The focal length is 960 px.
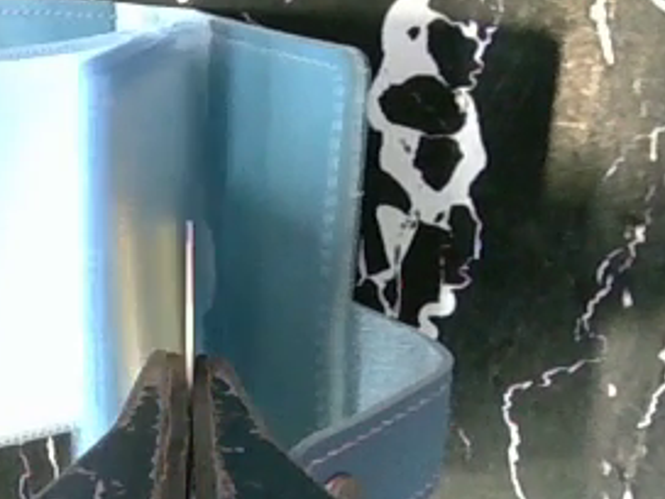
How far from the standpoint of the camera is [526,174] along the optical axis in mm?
177

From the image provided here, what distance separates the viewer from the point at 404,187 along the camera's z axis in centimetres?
19.1

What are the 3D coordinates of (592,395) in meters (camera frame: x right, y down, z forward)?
(0.047, 0.026, 0.180)

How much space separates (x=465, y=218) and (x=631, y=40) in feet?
0.141

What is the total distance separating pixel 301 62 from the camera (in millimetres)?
164

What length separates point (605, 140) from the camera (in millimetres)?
169

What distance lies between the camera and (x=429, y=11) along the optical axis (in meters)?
0.180

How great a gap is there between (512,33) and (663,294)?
5.2cm

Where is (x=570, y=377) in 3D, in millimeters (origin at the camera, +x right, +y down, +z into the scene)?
(43, 23, 182)

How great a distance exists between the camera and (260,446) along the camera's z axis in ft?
0.339

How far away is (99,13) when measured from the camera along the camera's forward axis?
0.214m

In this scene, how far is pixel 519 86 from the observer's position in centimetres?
17.4

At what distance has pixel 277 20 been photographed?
0.198m

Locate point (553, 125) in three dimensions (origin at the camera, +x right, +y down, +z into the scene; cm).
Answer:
(3.8, -2.1, 17.3)

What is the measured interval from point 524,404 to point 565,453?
12 millimetres
